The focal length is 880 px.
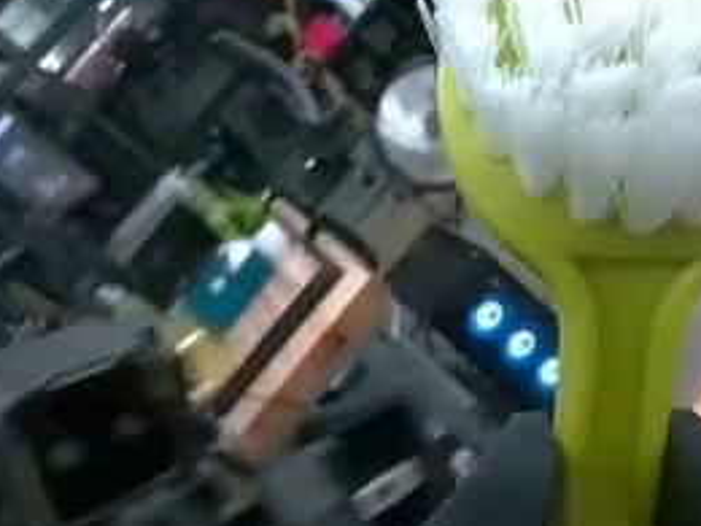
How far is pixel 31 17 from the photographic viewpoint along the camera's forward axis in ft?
15.116

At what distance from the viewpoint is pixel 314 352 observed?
1.477 m

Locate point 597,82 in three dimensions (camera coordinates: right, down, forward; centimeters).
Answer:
(2.2, -1.7, 7.8)

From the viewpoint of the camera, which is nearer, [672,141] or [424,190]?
[672,141]

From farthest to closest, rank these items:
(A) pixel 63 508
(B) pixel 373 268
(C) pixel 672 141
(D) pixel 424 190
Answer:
(D) pixel 424 190 → (B) pixel 373 268 → (A) pixel 63 508 → (C) pixel 672 141

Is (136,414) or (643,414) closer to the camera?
(643,414)

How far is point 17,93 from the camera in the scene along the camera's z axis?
4.607 m

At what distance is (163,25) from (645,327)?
4.675 m

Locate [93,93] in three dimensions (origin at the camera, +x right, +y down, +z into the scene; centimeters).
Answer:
(-117.9, -79.9, 454.6)

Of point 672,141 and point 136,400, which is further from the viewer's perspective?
point 136,400

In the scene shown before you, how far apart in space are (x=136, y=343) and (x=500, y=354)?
1874 millimetres

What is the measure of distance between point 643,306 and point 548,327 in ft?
6.731

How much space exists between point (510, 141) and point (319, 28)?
4.077 m

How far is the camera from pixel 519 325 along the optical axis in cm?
207.7

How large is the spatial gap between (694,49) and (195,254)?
2338 mm

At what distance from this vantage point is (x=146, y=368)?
0.272 m

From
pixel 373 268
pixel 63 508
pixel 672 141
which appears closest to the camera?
pixel 672 141

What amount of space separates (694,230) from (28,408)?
0.696 feet

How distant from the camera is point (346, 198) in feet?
12.873

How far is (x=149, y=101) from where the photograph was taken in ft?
14.879

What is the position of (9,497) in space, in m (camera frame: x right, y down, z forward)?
(-0.092, 0.065, 0.263)

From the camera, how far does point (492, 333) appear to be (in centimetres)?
207.8

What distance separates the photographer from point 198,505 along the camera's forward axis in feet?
0.883
